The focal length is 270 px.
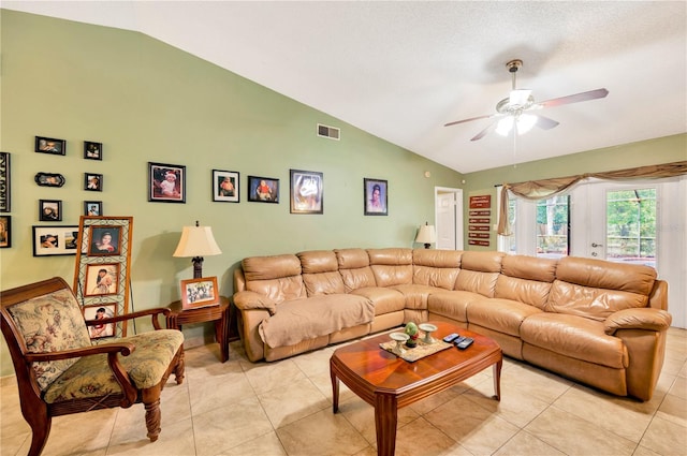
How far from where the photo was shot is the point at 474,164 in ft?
16.5

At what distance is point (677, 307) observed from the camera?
11.0 feet

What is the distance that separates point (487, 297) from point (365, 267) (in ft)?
5.36

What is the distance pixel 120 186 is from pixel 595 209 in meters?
5.95

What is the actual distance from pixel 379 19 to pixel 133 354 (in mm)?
2977

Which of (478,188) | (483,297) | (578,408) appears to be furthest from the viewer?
(478,188)

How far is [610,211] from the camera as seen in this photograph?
3.81 m

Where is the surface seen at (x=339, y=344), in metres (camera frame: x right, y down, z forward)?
(-0.04, 1.31, 3.05)

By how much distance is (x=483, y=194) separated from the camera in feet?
17.0

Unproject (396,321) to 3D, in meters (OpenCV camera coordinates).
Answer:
(0.67, 1.18, 3.46)

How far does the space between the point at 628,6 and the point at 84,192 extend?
4.53 metres

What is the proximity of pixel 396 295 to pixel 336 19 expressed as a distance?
293 cm

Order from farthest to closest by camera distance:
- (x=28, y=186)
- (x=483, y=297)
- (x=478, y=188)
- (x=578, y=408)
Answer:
(x=478, y=188), (x=483, y=297), (x=28, y=186), (x=578, y=408)

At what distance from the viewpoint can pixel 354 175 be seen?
14.0ft

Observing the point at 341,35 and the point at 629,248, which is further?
the point at 629,248

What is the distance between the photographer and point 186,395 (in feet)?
7.09

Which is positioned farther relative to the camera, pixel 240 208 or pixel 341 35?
pixel 240 208

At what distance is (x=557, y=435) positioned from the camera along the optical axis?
67.4 inches

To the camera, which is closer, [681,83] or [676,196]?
[681,83]

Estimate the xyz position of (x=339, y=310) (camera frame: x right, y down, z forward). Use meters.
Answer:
(-0.04, 0.88, 2.90)

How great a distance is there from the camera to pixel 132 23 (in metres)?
2.65

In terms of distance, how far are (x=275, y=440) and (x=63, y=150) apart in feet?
9.86

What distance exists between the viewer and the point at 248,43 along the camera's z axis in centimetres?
270
